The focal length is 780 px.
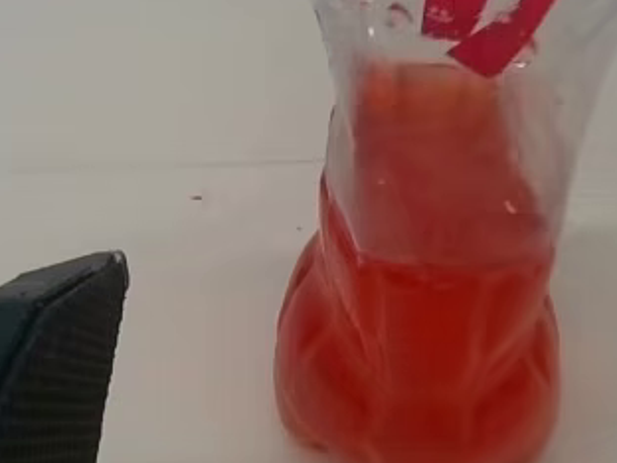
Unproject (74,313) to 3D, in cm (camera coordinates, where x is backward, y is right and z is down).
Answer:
(-8.4, -2.5, 0.9)

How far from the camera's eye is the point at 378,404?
14.4 centimetres

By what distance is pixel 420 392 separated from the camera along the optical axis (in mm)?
140

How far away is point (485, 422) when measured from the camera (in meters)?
0.147

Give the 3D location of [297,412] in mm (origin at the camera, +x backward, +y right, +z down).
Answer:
(-160, -2, 37)

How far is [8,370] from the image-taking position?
6.8 cm

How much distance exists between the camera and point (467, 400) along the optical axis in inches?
5.63

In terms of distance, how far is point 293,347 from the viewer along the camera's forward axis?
161 mm

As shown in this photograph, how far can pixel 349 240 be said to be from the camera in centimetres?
13.5

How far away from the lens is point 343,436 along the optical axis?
0.151 m

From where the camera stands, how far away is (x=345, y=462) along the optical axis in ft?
0.510
